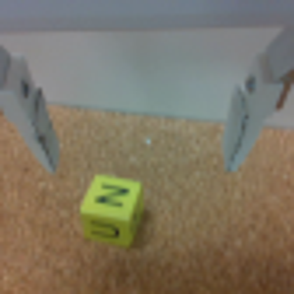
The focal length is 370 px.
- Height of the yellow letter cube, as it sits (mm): 35
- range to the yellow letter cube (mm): 250
